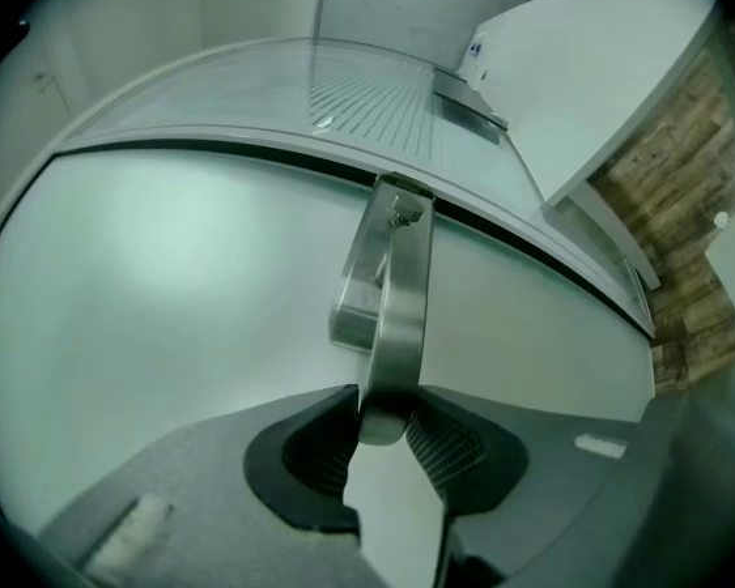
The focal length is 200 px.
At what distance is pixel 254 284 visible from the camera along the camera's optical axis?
14.3cm

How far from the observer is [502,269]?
0.215 metres

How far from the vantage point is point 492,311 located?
7.28 inches

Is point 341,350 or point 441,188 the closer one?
point 341,350

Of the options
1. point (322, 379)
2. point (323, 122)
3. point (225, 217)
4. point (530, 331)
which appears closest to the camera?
point (322, 379)

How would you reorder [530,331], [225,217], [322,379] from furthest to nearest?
[530,331], [225,217], [322,379]

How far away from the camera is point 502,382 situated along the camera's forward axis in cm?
15.6

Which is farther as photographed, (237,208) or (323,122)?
(323,122)

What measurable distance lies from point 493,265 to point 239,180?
12.32 inches

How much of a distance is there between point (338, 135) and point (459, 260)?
8.53 inches

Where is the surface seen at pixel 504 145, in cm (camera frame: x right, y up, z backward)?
(38.9, 43.1, -41.3)

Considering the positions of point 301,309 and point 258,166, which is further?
point 258,166

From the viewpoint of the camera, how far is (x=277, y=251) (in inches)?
6.24

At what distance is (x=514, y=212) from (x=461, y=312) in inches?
7.27

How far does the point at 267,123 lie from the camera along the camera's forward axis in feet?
0.651

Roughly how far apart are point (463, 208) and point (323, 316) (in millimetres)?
205

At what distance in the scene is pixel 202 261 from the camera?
13.9cm

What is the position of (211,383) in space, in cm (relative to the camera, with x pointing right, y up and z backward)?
(-10.6, -6.0, -10.8)

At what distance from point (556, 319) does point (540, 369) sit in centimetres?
9.3

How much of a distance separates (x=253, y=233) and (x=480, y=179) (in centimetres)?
36.3

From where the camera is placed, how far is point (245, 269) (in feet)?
0.478

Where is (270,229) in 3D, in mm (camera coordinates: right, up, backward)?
(-89, 59, -165)

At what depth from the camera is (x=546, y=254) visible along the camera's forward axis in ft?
0.752
